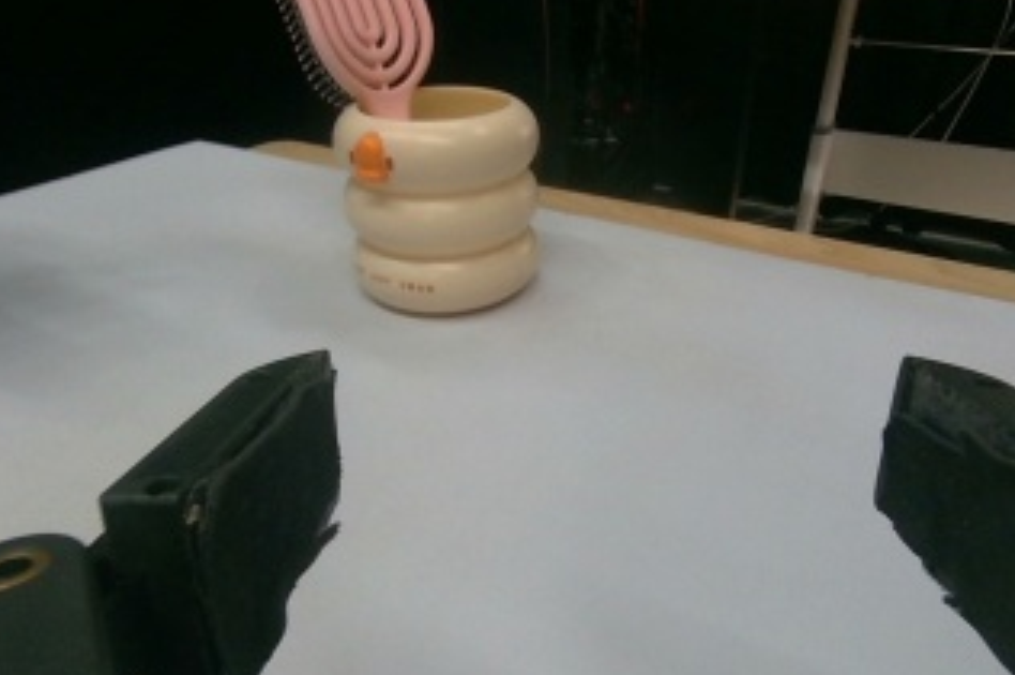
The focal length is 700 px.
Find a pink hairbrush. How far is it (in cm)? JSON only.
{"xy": [361, 30], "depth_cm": 31.0}
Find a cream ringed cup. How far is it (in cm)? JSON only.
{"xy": [441, 197], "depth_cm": 32.8}
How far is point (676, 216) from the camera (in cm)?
54.7
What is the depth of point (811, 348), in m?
0.336
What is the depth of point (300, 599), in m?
0.214
